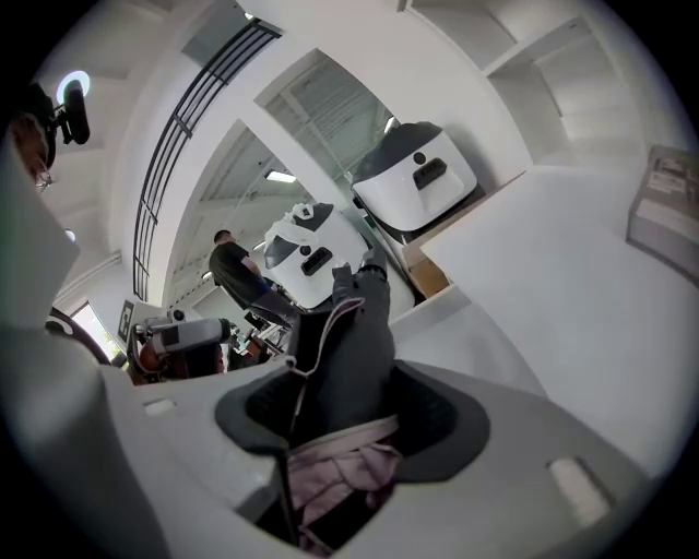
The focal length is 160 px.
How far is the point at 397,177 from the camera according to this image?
0.615 m

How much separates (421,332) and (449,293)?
13.8 centimetres

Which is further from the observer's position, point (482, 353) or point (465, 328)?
point (465, 328)

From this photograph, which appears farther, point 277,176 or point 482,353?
point 277,176

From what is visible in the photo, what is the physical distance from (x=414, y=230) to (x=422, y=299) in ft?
1.680

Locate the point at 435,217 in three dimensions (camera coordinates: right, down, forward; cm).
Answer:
(38.1, -27.2, 66.3)

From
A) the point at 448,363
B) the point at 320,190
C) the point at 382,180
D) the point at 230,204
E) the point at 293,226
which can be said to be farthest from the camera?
the point at 230,204

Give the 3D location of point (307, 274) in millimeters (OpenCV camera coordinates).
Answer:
(-216, -21, 825)

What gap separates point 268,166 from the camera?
2.434 meters

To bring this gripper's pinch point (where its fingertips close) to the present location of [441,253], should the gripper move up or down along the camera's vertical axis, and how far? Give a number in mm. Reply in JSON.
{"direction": "up", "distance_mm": 103}

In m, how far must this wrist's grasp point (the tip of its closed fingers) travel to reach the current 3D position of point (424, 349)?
0.372

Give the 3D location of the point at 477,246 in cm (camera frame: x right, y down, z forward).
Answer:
(22.2, -5.7, 24.1)

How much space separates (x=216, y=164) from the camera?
4.398 feet

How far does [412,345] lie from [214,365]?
440mm

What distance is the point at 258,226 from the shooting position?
428.3 centimetres

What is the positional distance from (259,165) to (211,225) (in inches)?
57.44

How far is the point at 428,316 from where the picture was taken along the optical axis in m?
0.411

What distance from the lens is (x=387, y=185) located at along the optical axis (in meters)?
0.644

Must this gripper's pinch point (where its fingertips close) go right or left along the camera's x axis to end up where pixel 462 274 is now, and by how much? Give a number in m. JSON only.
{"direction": "right", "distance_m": 0.181}

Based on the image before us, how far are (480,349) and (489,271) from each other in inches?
8.40

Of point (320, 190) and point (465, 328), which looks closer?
point (465, 328)

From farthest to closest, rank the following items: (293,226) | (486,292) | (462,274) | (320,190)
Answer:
(320,190) → (293,226) → (462,274) → (486,292)

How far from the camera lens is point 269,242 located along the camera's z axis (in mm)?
793

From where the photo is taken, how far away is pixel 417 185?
0.616 meters

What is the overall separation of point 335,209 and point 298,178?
79.4cm

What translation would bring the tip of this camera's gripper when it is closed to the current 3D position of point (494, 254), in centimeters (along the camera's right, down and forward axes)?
(22.6, -8.9, 9.5)

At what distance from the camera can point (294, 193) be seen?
4396 millimetres
